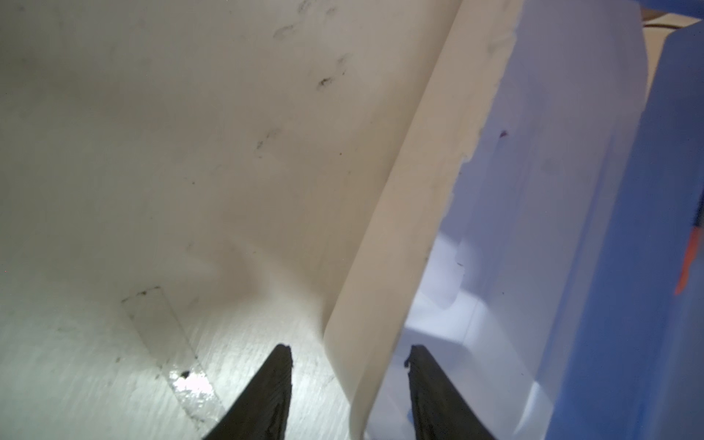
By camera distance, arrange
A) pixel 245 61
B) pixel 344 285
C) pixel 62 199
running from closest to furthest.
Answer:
pixel 62 199
pixel 245 61
pixel 344 285

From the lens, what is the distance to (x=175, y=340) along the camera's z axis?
0.099 meters

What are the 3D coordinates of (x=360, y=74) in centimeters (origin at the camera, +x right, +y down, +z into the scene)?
(0.5, -6.9, 12.6)

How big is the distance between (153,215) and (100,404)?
67 mm

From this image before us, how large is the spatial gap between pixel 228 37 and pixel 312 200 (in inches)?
2.73

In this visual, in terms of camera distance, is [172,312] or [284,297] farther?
[284,297]

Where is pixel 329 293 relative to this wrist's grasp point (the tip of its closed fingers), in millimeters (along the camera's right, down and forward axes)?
(-11, -14, 38)

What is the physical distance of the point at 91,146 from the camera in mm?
81

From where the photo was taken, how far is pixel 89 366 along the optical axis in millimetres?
87

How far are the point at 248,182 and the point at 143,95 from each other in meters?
0.043

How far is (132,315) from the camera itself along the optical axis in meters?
0.091

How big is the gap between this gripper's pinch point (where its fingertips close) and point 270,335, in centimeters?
4.5

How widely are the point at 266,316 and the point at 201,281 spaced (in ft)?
0.106

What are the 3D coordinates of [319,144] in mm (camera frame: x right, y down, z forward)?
(-15, -34, 119)

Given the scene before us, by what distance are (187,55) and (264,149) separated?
0.130 ft

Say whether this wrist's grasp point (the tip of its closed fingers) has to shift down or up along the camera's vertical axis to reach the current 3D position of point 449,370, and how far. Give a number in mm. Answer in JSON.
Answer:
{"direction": "down", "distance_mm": 57}

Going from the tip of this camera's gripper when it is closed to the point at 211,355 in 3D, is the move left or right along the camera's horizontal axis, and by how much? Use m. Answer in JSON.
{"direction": "left", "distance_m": 0.060}

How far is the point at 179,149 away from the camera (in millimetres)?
93

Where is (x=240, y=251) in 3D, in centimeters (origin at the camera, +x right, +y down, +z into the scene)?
(-4.8, 1.3, 10.7)

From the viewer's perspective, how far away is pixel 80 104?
0.079m

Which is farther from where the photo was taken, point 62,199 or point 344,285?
point 344,285

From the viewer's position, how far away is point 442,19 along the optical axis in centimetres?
14.8

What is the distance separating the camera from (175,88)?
0.090 meters

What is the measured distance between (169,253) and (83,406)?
0.056 metres

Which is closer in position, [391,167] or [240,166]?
[240,166]

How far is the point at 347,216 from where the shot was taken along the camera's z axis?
13.2 cm

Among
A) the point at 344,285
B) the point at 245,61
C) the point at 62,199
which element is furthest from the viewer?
the point at 344,285
